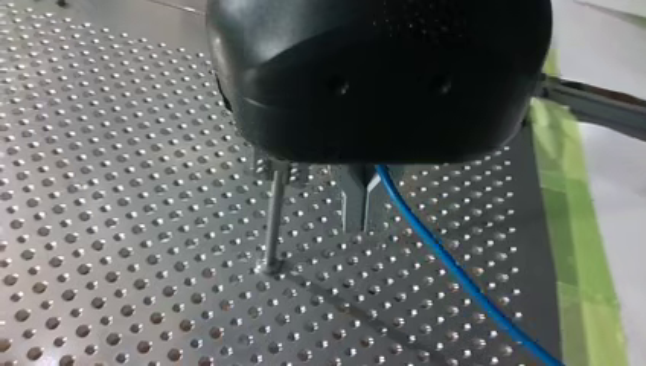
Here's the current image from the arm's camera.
farther object (the spot at pixel (x=613, y=156) | the spot at pixel (x=463, y=238)): The spot at pixel (x=613, y=156)
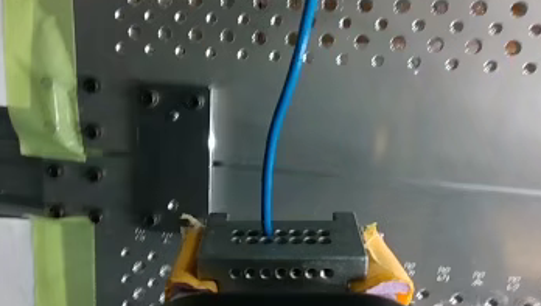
farther object (the spot at pixel (x=417, y=212) | the spot at pixel (x=61, y=229)): The spot at pixel (x=61, y=229)
